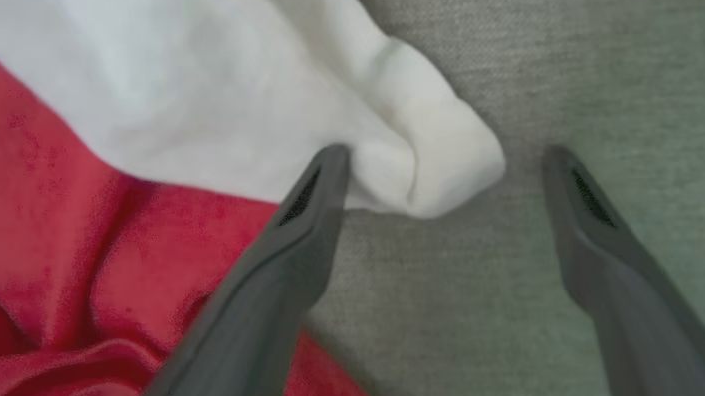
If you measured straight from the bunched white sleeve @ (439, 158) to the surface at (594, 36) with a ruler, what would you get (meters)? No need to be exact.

Just about 0.04 metres.

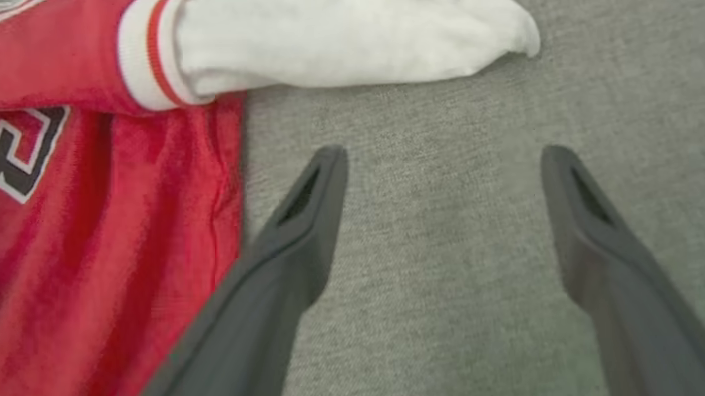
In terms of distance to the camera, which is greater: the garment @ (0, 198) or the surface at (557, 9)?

It's the garment @ (0, 198).

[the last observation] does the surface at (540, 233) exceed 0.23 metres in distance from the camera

no

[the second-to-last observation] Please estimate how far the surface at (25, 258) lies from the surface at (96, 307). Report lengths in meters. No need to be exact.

Straight line: 0.02 metres.

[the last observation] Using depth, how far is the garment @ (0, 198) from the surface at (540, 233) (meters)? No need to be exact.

Somewhere around 0.19 metres.

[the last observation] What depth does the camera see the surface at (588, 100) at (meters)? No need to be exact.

The surface at (588, 100) sits about 0.14 metres away.

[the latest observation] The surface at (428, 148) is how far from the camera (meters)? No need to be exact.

That's 0.16 metres.

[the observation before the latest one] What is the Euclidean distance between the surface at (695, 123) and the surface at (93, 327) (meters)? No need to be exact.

approx 0.13 metres

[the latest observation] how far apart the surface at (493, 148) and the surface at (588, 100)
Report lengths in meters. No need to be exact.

Straight line: 0.03 metres.

